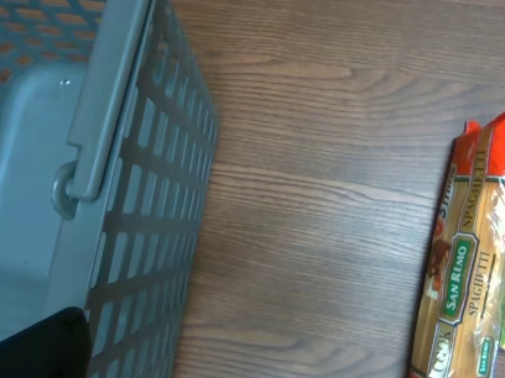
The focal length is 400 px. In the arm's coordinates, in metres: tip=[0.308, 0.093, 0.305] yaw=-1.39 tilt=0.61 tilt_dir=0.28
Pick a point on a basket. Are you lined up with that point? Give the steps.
Basket: at (57, 121)
Where the gripper would land if it went straight down: (312, 268)
Offset right in the picture ≈ -0.274 m
Offset up in the picture ≈ 0.151 m
Picture right, in the arm's axes = (cos(yaw), sin(yaw)) = (cos(-1.39), sin(-1.39)) = (0.180, -0.984)
Picture up, in the arm's axes = (-sin(yaw), cos(yaw)) = (0.984, 0.180)
Move = offset right * picture right + offset up * picture up = -0.274 * (0.180, -0.984) + 0.151 * (0.984, 0.180) = (0.099, 0.297) m
Target = tip + move = (0.308, 0.093) + (0.099, 0.297) = (0.407, 0.390) m
Distance to move = sqrt(0.099^2 + 0.297^2) = 0.313 m
Lined up (within 0.02 m)? 0.313 >= 0.02, so no
